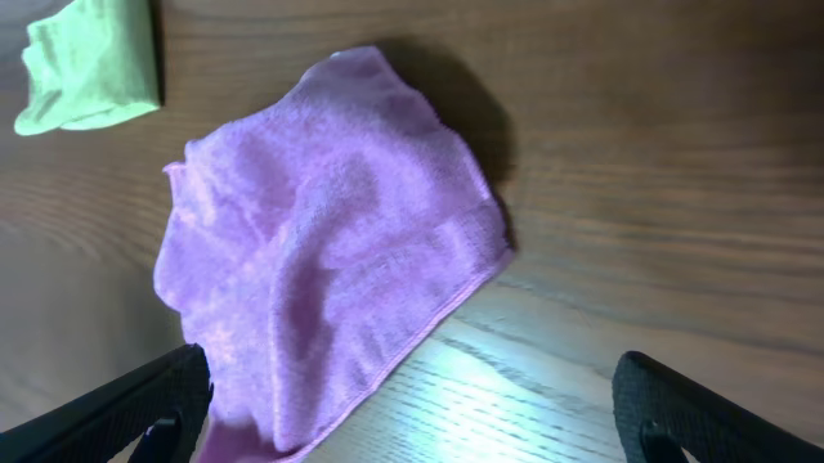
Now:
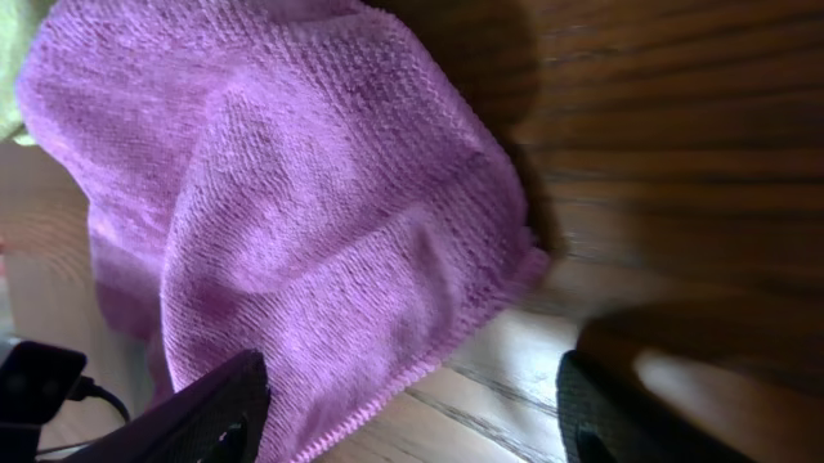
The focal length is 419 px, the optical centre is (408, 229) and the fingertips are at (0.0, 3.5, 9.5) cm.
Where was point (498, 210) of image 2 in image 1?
[491, 229]
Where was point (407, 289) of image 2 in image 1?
[436, 266]
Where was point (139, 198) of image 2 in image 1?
[252, 201]
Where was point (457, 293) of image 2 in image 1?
[470, 267]
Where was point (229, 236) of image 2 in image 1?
[329, 234]
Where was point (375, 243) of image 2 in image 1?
[416, 240]
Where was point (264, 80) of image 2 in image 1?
[387, 156]
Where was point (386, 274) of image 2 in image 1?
[419, 258]
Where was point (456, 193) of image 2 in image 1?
[471, 219]
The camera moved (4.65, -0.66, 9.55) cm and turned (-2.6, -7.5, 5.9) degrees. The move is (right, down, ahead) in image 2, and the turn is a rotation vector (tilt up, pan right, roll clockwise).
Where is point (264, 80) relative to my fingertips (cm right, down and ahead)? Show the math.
Match in image 1: (387, 156)
Lens distortion: small
Corrected for the turn = (387, 156) rotated by (2.6, 7.5, -5.9) degrees = (433, 136)
Parallax in x = 433 - 264 = 169 px
Pixels from centre = 433 - 408 = 25 px
Depth = (focal length * move right - pixels from centre * move ahead) / parallax = (419 * 4.65 - 25 * 9.55) / 169 = (1948.35 - 238.75) / 169 = 1709.6 / 169 = 10.1 cm
Right of the camera = (x - centre x) * depth / focal length = (264 - 408) * 10.1 / 419 = -3.5 cm
Down from the camera = (y - centre y) * depth / focal length = (80 - 229) * 10.1 / 419 = -3.6 cm
From the fingertips = (right, down, depth) - fingertips = (-3.5, -3.6, 10.1) - (0.0, 3.5, 9.5) = (-3.5, -7.1, 0.6) cm
Between the fingers? no
